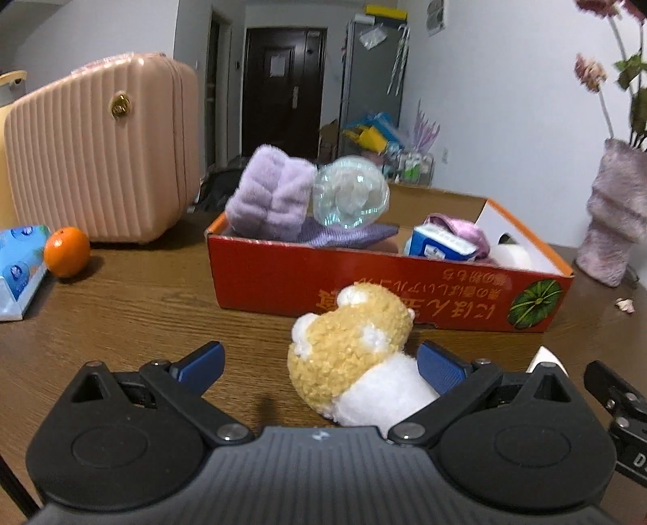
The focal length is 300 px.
The pink ribbed case @ 101,154 lies at roughly 0.26 metres from the camera.
The distance from the plush toy @ 356,355 to the tissue pack @ 439,242 is 0.13 metres.
Out of the plush toy @ 356,355 and the tissue pack @ 439,242, the one further from the camera is the tissue pack.
The distance from the camera to point 264,54 comes out to 3.49 metres.
The range from the camera to point 91,100 is 0.22 metres.
The range from the camera to point 74,176 is 0.26 metres.
